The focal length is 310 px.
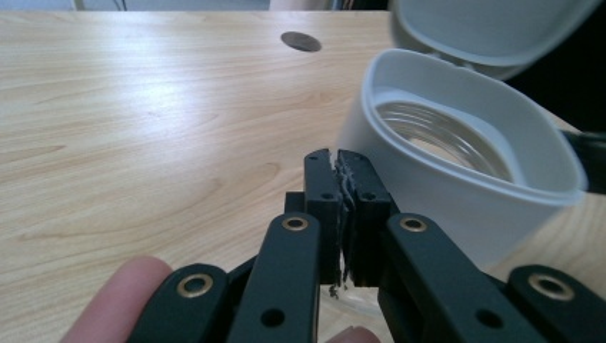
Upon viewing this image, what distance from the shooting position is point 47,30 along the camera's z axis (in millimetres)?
257

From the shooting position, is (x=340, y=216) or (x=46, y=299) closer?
(x=340, y=216)

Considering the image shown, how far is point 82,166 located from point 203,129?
0.076 m

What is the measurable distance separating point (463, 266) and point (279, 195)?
0.144 metres

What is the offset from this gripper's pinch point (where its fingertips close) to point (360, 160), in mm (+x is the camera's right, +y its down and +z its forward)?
(9, -6, -11)

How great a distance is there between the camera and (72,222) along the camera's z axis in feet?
0.501

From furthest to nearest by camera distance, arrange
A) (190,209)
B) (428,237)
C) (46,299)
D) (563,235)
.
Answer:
(563,235) > (190,209) > (46,299) > (428,237)

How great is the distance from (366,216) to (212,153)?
150mm

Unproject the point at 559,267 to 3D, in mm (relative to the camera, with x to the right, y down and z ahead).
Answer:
(175, 66, 210)

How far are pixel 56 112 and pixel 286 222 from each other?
205 mm

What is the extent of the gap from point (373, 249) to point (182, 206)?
0.125m

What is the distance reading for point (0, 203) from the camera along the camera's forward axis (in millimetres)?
151

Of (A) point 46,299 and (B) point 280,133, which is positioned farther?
(B) point 280,133

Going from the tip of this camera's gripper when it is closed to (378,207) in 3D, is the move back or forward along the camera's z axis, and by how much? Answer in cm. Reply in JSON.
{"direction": "back", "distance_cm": 3.2}

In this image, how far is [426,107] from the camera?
0.165 metres

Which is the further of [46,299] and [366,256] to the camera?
[46,299]

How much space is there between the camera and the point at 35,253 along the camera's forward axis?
13.9 cm

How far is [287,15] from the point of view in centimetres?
40.8

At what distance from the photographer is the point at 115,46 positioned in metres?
0.265

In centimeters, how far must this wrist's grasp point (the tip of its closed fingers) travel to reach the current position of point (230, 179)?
10.1

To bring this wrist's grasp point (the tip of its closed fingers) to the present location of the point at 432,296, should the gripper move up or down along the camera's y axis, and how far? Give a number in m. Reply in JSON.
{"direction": "down", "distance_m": 0.020}

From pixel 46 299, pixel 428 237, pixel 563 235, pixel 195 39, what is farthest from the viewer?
pixel 195 39

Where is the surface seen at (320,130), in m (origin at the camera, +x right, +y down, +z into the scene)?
(0.014, -0.033, 0.252)

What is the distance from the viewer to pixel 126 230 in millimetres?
156

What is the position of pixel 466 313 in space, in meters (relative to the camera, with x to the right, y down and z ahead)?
(0.026, 0.023, 0.049)

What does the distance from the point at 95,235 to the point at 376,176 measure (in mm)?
140

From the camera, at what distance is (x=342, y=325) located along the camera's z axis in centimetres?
15.0
